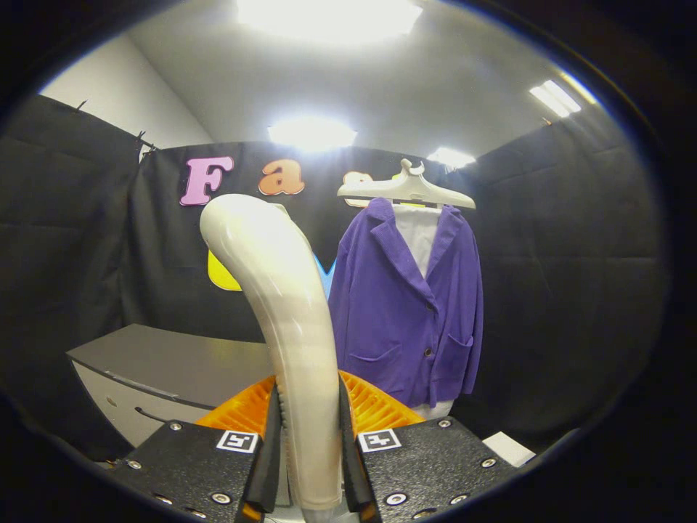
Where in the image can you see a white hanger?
[406, 191]

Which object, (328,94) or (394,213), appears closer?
(394,213)

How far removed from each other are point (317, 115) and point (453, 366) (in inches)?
107.47

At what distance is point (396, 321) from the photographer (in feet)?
1.757

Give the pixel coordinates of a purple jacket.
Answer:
(407, 306)

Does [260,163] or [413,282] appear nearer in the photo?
[413,282]

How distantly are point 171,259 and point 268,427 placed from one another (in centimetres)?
101.2

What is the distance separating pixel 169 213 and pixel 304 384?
3.618 feet

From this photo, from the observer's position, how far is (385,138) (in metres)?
2.604

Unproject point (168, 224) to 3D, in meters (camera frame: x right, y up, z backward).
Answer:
(-0.774, 0.202, -0.815)

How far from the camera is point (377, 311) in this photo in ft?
1.738

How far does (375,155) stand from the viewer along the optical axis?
1.198m

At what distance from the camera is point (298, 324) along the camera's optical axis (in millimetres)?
108

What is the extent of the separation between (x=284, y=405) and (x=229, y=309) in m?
0.871

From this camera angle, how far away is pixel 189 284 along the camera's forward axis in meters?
0.805

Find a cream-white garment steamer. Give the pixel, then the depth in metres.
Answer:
[279,290], 0.109 metres

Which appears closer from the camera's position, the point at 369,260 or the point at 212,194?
the point at 369,260

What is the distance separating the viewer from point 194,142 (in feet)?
6.244

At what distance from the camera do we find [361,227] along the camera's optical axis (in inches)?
21.74

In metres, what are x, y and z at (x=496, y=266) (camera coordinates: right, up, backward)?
(0.627, -0.014, -0.858)

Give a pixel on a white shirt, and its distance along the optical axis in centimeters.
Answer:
(417, 228), 57.7 centimeters
